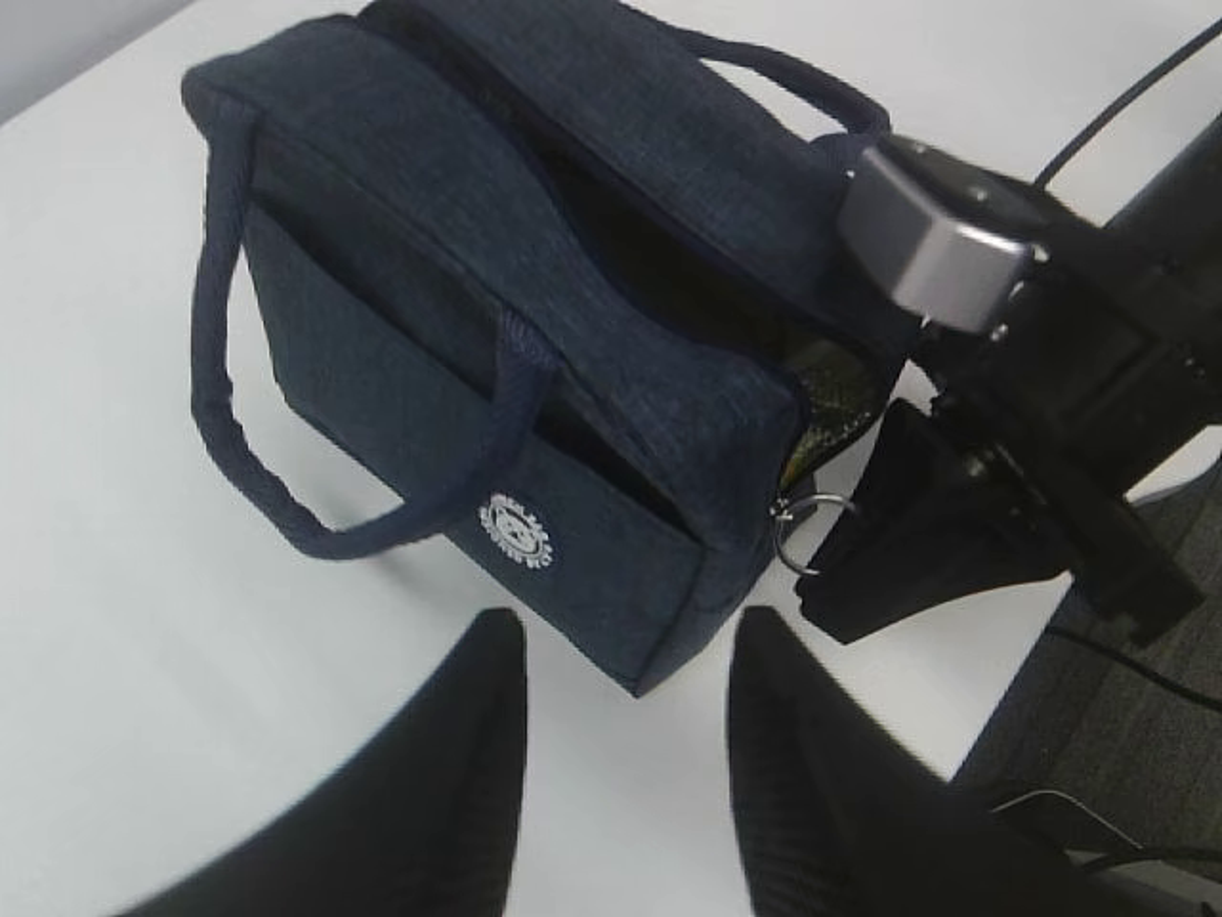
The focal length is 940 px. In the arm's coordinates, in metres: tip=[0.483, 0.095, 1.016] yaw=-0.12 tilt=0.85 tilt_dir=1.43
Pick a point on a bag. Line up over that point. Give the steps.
Bag: pixel (562, 297)
Where the gripper would land: (600, 845)
Error right in the picture ≈ -0.014 m
Error up in the picture ≈ 0.113 m
Picture right, in the arm's axes = (cos(yaw), sin(yaw)) = (cos(-0.12), sin(-0.12)) = (0.993, -0.120)
Picture up, in the arm's axes = (-sin(yaw), cos(yaw)) = (0.120, 0.993)
Move = error right × picture right + error up × picture up = -0.014 × (0.993, -0.120) + 0.113 × (0.120, 0.993) = (0.000, 0.114) m
New position = tip + move = (0.483, 0.095) + (0.000, 0.114) = (0.483, 0.209) m
Length of the move = √(0.000² + 0.114²) = 0.114 m
Lined up before moving (within 0.02 m)? 0.114 ≥ 0.02, so no
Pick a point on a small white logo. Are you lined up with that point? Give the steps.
Small white logo: pixel (510, 526)
Where the gripper would land: (600, 845)
Error right in the picture ≈ -0.031 m
Error up in the picture ≈ 0.082 m
Picture right, in the arm's axes = (cos(yaw), sin(yaw)) = (cos(-0.12), sin(-0.12)) = (0.993, -0.120)
Picture up, in the arm's axes = (-sin(yaw), cos(yaw)) = (0.120, 0.993)
Move = error right × picture right + error up × picture up = -0.031 × (0.993, -0.120) + 0.082 × (0.120, 0.993) = (-0.021, 0.085) m
New position = tip + move = (0.483, 0.095) + (-0.021, 0.085) = (0.462, 0.180) m
Length of the move = √((-0.021)² + 0.085²) = 0.088 m
Lined up (within 0.02 m)? 0.088 ≥ 0.02, so no
